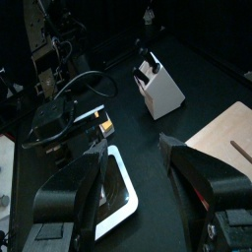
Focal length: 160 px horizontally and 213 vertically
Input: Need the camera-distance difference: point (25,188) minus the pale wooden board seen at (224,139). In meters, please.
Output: about 0.092 m
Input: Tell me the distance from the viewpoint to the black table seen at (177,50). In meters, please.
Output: about 0.628 m
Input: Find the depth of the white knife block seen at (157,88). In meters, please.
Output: about 0.406 m
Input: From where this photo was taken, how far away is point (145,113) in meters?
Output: about 0.478 m
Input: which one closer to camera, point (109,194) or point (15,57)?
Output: point (109,194)
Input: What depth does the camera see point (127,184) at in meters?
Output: about 0.347 m
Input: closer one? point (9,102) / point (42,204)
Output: point (42,204)
